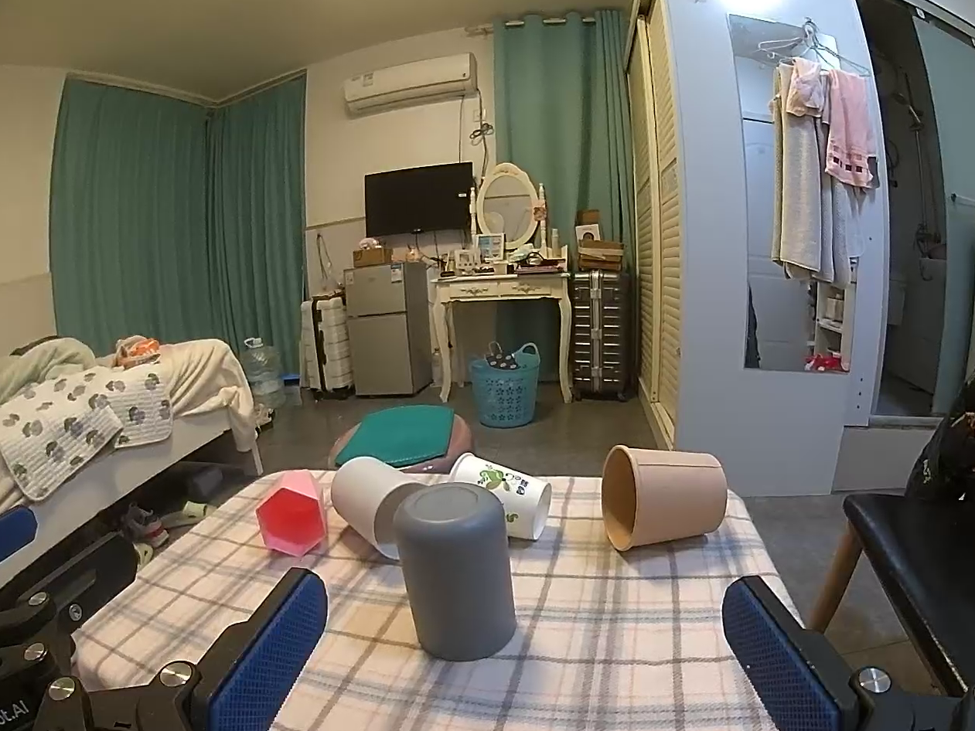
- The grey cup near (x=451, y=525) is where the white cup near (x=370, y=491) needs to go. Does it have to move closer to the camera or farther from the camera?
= closer
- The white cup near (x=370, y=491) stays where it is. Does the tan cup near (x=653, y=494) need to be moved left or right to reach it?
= left
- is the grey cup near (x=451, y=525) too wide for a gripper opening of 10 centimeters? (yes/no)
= No
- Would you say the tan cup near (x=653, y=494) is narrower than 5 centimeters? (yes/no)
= No
